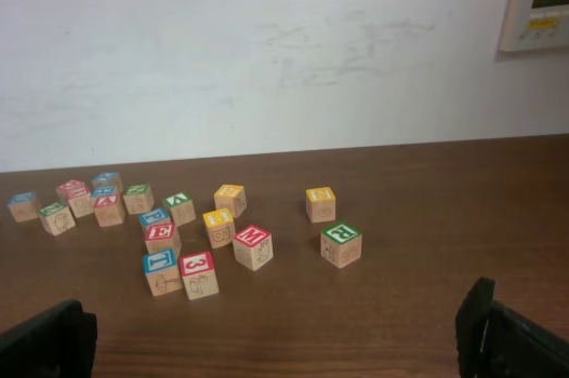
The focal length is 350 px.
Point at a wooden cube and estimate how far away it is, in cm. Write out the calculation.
Position in the image: (198, 271)
Endpoints: (193, 255), (204, 296)
Apparent span = sqrt((204 - 193)^2 + (296 - 255)^2) = 42 px
Actual span ≈ 4.0 cm
Depth = focal length * actual span / apparent span = 350 * 4.0 / 42 = 33.3 cm
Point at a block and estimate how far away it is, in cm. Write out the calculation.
Position in the image: (342, 237)
Endpoints: (339, 267), (343, 223)
Apparent span = sqrt((343 - 339)^2 + (267 - 223)^2) = 44 px
Actual span ≈ 4.5 cm
Depth = focal length * actual span / apparent span = 350 * 4.5 / 44 = 35.8 cm
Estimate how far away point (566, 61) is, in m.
0.524
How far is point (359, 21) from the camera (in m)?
0.514
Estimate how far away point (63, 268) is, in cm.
39.7
